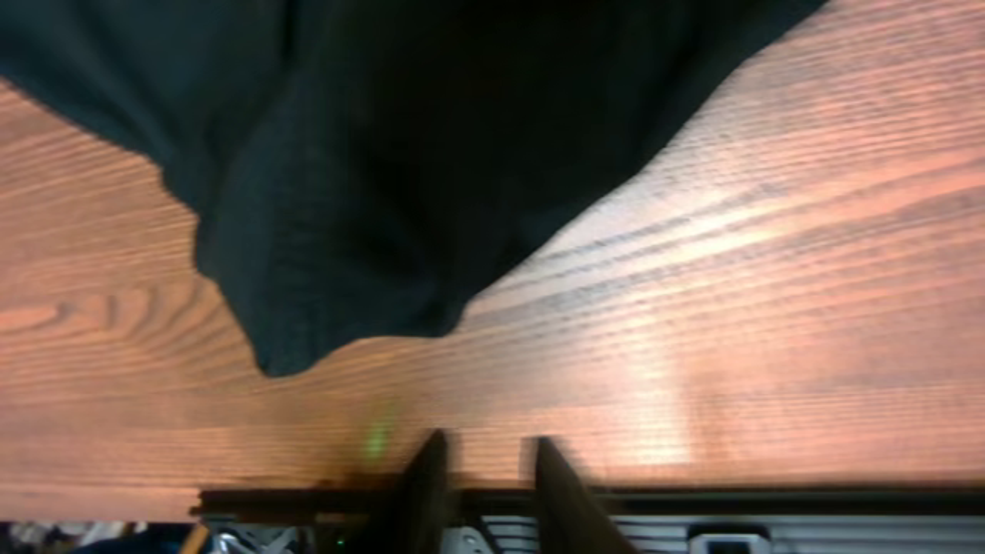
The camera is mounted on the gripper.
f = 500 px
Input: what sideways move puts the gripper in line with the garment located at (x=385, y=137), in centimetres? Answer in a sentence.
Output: To line the gripper up with the garment located at (x=385, y=137), it needs to move 3.8 centimetres to the left.
